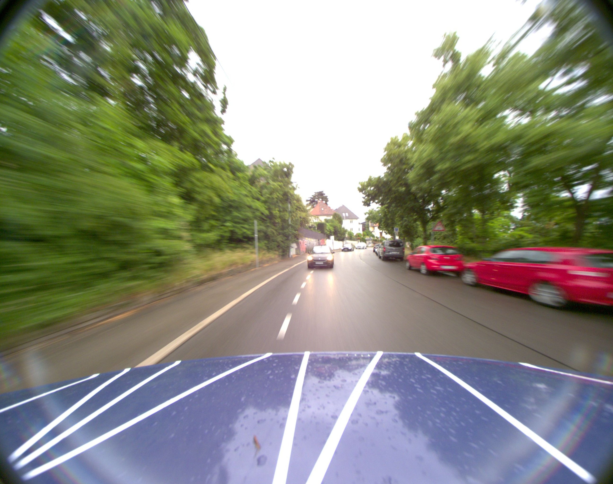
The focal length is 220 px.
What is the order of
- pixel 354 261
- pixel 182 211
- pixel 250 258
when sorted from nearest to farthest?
pixel 182 211, pixel 250 258, pixel 354 261

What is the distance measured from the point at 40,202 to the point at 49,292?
168 centimetres

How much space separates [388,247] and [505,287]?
43.5 ft

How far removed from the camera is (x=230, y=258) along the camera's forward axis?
9921 mm

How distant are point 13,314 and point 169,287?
307 cm

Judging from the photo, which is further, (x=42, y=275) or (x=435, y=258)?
(x=435, y=258)

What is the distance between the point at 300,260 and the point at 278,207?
17.7ft

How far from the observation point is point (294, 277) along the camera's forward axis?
10.8 m

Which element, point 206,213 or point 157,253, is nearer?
point 157,253

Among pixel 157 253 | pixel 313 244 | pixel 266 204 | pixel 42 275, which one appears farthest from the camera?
pixel 313 244

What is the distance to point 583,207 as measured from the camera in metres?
12.1

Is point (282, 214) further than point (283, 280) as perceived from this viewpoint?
Yes

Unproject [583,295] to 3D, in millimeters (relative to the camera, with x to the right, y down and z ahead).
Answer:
(5655, 1046, 4409)

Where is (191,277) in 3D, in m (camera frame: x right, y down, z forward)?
(-3.99, 1.14, 7.38)

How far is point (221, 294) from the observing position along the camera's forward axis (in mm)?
7211

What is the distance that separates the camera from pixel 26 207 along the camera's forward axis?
11.5 feet

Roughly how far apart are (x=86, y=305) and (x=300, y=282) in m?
6.49

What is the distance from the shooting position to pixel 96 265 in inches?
174

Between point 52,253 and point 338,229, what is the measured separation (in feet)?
154

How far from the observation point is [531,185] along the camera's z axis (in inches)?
303

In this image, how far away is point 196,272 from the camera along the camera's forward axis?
323 inches

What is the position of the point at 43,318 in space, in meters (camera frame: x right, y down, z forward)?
(-4.19, 1.18, 3.42)

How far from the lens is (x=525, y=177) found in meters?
7.92
